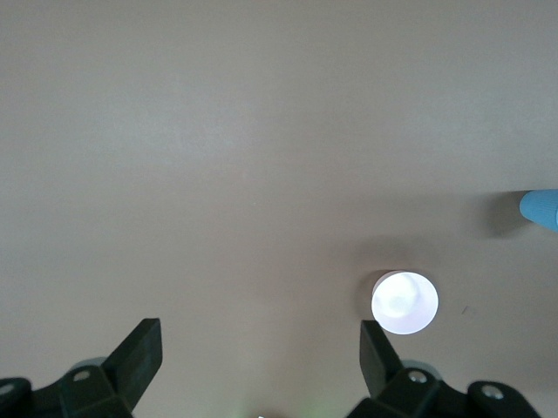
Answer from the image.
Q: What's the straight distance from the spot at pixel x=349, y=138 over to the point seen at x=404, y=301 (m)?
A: About 0.320 m
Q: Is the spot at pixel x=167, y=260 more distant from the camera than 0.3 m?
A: Yes
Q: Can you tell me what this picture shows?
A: A pale, plain surface is seen from above with a round white cup-like object, part of a blue object at the right edge, and two black gripper fingers at the bottom.
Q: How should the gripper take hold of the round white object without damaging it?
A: Close the fingers gently on opposite sides of it and avoid squeezing too hard.
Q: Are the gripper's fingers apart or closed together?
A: Apart, open
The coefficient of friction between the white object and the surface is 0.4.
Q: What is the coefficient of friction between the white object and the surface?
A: The coefficient of friction is 0.4.
